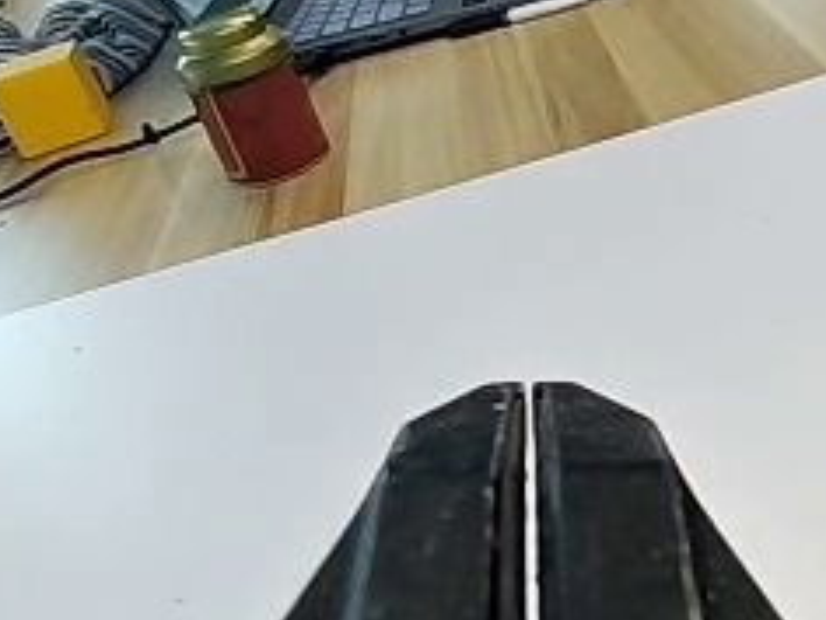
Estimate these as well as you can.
**Question:** How far from the camera would you say the small jar @ [236, 64] is in millimetres? Tell me briefly.
**Answer:** Around 483 millimetres.

**Question:** Before the grasp: does the small jar @ [236, 64] fit within a 100 millimetres grip aperture? Answer yes or no.
**Answer:** Yes

**Question:** Figure out the length of the small jar @ [236, 64]. Measure in millimetres. Tell me briefly.
**Answer:** Probably 76 millimetres.

